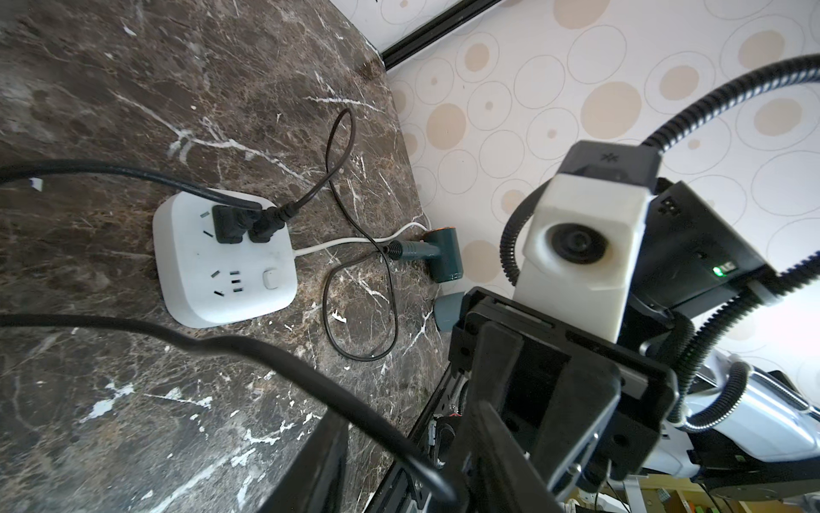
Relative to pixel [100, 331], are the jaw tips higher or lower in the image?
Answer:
lower
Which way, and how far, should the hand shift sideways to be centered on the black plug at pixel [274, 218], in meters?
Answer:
left: 0.107 m
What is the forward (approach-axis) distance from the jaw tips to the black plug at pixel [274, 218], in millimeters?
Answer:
around 158 mm
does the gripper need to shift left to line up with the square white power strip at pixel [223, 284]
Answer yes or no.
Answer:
yes
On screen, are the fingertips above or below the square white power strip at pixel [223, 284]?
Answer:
below
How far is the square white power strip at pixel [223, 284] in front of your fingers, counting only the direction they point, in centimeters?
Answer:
around 11.8 cm
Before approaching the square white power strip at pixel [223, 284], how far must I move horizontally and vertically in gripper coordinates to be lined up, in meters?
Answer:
left: 0.135 m, down: 0.025 m
